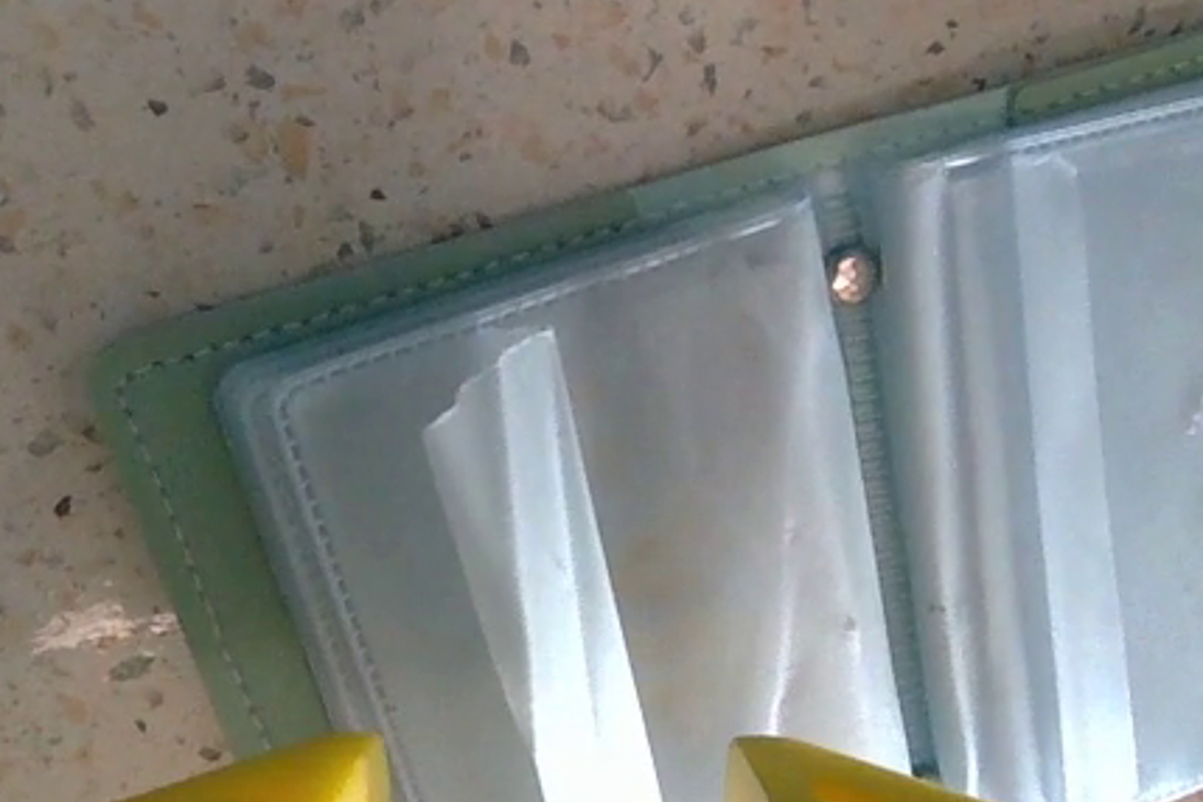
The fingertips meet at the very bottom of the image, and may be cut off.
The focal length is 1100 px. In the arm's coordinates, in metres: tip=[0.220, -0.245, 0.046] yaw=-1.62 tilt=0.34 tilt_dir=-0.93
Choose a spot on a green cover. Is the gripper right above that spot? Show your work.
Green cover: at (158, 377)
Where the gripper would land: (486, 629)
Error right in the image ≈ -0.032 m
Error up in the image ≈ 0.029 m
Image right, in the arm's axes = (cos(yaw), sin(yaw)) = (cos(-1.62), sin(-1.62)) = (-0.049, -0.999)
Image up, in the arm's axes = (-sin(yaw), cos(yaw)) = (0.999, -0.049)
Move = error right * image right + error up * image up = -0.032 * (-0.049, -0.999) + 0.029 * (0.999, -0.049) = (0.031, 0.031) m
Target = tip + move = (0.220, -0.245) + (0.031, 0.031) = (0.251, -0.214) m
Length of the move = sqrt(0.031^2 + 0.031^2) = 0.044 m
Lined up (within 0.02 m)? 0.044 >= 0.02, so no
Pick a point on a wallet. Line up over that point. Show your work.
Wallet: at (1055, 545)
Where the gripper would land: (486, 629)
Error right in the image ≈ 0.072 m
Error up in the image ≈ 0.004 m
Image right, in the arm's axes = (cos(yaw), sin(yaw)) = (cos(-1.62), sin(-1.62)) = (-0.049, -0.999)
Image up, in the arm's axes = (-sin(yaw), cos(yaw)) = (0.999, -0.049)
Move = error right * image right + error up * image up = 0.072 * (-0.049, -0.999) + 0.004 * (0.999, -0.049) = (0.000, -0.072) m
Target = tip + move = (0.220, -0.245) + (0.000, -0.072) = (0.220, -0.317) m
Length of the move = sqrt(0.000^2 + (-0.072)^2) = 0.072 m
Already lined up (within 0.02 m)? 0.072 >= 0.02, so no
